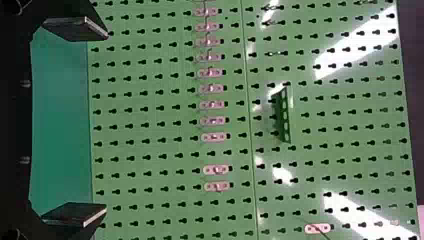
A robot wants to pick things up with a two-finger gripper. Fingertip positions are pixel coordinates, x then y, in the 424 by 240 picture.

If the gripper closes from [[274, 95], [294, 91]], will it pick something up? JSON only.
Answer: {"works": false, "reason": "off_balance"}

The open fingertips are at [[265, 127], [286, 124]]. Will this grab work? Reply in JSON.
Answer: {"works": false, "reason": "finger_hits_object"}

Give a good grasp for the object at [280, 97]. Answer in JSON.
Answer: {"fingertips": [[277, 123], [299, 120]]}

